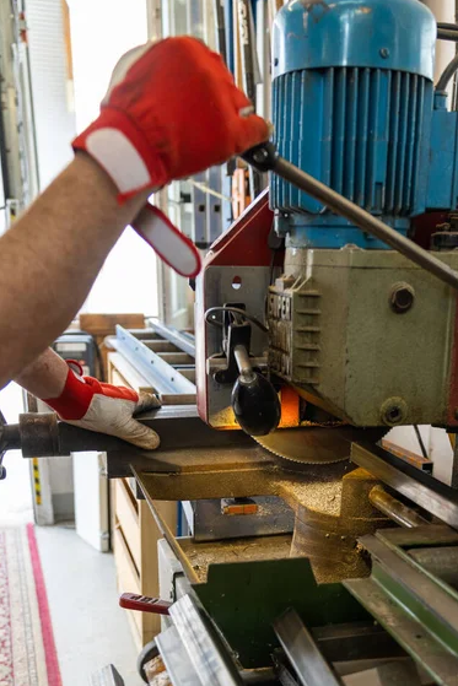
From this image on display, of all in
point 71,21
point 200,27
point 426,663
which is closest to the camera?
point 426,663

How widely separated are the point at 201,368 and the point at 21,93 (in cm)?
326

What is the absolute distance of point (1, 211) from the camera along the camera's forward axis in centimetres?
386

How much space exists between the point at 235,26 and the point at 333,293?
1964mm

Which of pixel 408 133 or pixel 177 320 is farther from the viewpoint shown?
pixel 177 320

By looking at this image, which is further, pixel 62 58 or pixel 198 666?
pixel 62 58

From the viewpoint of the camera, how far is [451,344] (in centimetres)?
74

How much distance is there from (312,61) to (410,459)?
78 centimetres

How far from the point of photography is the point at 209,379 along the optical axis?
96 cm

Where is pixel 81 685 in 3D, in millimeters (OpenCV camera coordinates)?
(-514, 1195, 2072)

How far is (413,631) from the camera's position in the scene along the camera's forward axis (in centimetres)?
58

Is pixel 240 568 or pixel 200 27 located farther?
pixel 200 27

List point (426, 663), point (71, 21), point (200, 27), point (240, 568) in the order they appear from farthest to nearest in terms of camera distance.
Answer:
point (71, 21)
point (200, 27)
point (240, 568)
point (426, 663)

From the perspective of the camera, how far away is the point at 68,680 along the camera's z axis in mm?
2098

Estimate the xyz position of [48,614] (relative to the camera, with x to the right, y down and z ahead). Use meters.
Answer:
(-0.75, 1.13, 2.47)

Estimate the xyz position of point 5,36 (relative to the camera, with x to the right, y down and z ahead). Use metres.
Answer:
(-1.36, -1.87, 3.69)

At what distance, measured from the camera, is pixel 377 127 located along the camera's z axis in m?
0.74

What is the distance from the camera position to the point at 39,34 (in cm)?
359

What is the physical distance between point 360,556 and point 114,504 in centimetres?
183

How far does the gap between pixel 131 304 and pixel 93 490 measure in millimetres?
1536

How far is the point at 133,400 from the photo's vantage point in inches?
45.8

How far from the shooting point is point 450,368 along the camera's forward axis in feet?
2.44

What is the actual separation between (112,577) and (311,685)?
2.40m
